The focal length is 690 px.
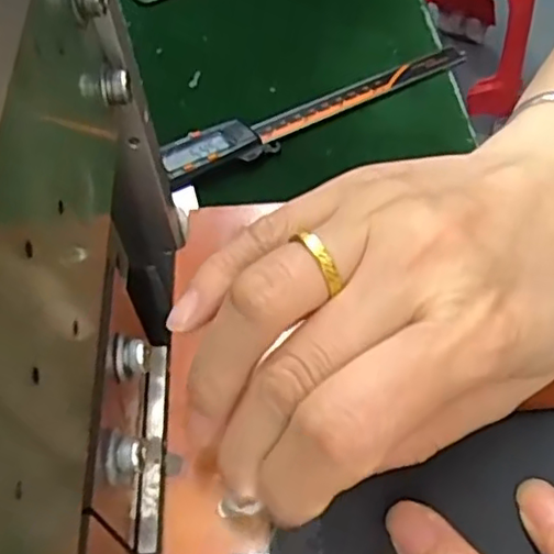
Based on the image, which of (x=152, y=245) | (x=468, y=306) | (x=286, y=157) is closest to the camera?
(x=468, y=306)

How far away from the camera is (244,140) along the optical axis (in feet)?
1.307

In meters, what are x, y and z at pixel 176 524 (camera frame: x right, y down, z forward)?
(-0.026, 0.065, 0.183)

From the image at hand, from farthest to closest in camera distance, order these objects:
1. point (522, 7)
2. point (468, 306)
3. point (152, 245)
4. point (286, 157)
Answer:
point (522, 7)
point (286, 157)
point (152, 245)
point (468, 306)

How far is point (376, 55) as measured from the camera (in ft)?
1.501

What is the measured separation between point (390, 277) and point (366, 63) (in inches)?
13.20

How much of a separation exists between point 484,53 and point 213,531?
5.178ft

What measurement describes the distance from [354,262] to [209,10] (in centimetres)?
37.9

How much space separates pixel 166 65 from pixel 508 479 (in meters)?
0.362

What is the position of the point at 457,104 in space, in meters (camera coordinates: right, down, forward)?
(0.114, -0.108, 0.425)

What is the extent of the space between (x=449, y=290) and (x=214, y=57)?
1.165 feet

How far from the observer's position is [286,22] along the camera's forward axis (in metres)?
0.482

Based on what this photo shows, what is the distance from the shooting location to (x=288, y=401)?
0.152 m

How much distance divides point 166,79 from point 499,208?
0.329 metres

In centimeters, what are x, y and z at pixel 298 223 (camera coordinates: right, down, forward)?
(0.5, -1.4, 17.4)

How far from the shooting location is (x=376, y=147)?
412mm

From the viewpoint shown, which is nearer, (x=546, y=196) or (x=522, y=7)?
(x=546, y=196)

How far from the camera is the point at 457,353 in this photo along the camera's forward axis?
147 millimetres

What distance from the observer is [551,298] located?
0.164 meters

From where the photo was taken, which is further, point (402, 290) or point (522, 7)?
point (522, 7)

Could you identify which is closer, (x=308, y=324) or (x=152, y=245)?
(x=308, y=324)

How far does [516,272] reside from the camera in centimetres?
16.0

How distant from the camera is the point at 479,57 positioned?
1.582 metres
